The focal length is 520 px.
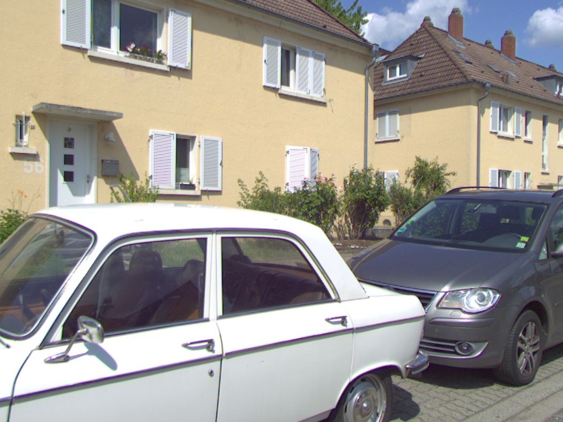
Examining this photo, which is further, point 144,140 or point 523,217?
point 144,140

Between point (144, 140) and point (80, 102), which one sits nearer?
point (80, 102)

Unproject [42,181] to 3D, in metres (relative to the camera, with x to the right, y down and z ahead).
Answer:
(-4.90, -0.58, 10.33)

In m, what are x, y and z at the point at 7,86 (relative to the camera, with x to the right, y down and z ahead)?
(-5.39, -2.36, 9.85)

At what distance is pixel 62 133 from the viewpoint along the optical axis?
425 inches

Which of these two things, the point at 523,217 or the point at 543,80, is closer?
the point at 523,217

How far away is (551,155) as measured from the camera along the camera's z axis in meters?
27.2

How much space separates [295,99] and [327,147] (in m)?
1.88

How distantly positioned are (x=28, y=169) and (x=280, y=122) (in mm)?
7086

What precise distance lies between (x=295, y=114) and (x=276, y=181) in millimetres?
2012

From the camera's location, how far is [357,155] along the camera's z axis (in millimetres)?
17143

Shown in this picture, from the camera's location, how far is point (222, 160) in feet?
43.8

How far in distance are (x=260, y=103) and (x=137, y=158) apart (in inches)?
159

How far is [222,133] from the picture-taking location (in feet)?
44.0

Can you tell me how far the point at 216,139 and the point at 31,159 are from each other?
460 centimetres

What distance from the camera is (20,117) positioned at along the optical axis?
10.2 meters

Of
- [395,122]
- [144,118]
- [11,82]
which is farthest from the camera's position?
[395,122]

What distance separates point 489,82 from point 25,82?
1880 centimetres

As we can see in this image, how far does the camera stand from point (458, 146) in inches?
911

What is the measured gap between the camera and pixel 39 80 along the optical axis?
33.7 ft

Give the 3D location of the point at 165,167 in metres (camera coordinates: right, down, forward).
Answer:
(-2.79, -1.00, 12.26)

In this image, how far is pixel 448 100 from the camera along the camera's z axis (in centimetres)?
2348

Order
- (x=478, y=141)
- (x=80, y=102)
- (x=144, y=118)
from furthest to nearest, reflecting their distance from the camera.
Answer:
(x=478, y=141)
(x=144, y=118)
(x=80, y=102)
